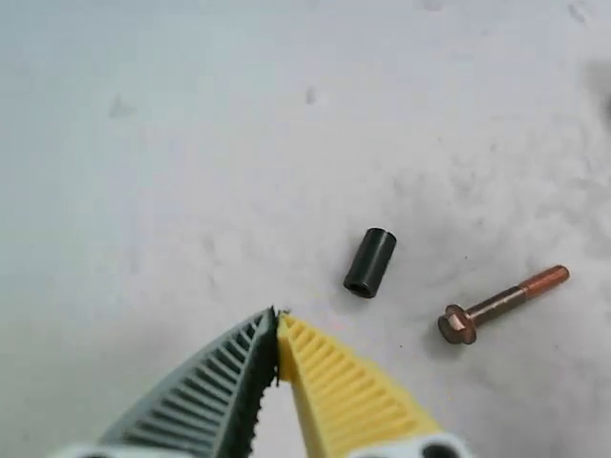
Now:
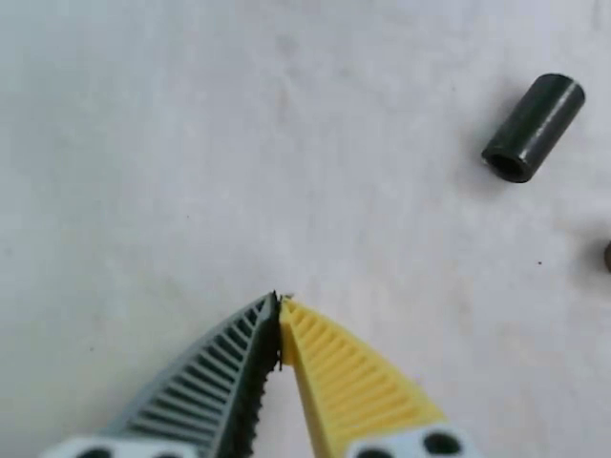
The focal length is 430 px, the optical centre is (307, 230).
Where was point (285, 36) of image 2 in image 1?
[205, 239]
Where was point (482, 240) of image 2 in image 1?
[360, 342]
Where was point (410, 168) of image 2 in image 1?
[302, 305]
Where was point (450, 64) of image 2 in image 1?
[314, 232]
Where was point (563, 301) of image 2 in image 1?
[423, 370]
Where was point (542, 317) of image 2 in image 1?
[412, 385]
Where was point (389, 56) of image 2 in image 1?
[274, 236]
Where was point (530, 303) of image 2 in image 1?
[402, 378]
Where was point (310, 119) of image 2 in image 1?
[231, 288]
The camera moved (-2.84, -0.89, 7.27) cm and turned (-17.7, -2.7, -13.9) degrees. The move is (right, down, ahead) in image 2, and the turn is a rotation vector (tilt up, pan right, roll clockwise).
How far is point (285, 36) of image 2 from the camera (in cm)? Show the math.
In image 1: (205, 239)
Lens distortion: small
Corrected for the turn = (205, 239) rotated by (17.7, 2.7, 13.9) degrees = (239, 81)
Shift in x = 239 − 285 = -46 px
Pixels from centre = 239 − 307 = -68 px
Depth = (focal length × move right − pixels from centre × move ahead) / shift = (430 × (-2.84) − (-68) × 7.27) / (-46) = (-1221.2 − (-494.36)) / (-46) = -726.84 / (-46) = 15.8 cm
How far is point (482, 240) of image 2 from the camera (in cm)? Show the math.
In image 1: (360, 342)
Lens distortion: small
Corrected for the turn = (360, 342) rotated by (17.7, 2.7, 13.9) degrees = (367, 220)
Shift in x = 367 − 482 = -115 px
Pixels from centre = 367 − 307 = 60 px
Depth = (focal length × move right − pixels from centre × move ahead) / shift = (430 × (-2.84) − 60 × 7.27) / (-115) = (-1221.2 − 436.2) / (-115) = -1657.4 / (-115) = 14.4 cm
